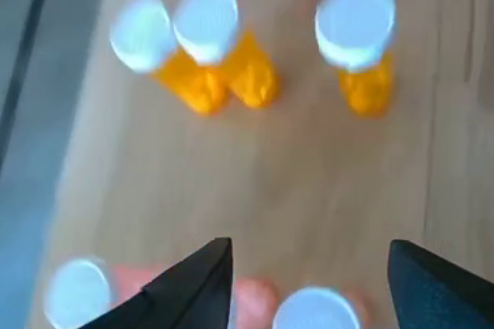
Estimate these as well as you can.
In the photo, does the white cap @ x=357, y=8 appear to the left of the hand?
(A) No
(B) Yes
(A)
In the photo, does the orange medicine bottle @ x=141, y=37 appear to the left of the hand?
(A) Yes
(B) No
(A)
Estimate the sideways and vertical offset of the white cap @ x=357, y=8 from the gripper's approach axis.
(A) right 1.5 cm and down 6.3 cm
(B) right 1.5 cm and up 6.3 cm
(B)
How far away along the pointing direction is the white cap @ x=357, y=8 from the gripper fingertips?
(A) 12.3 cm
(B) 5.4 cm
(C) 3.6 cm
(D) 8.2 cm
(B)
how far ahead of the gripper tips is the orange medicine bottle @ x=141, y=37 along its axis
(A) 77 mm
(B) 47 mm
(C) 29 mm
(A)
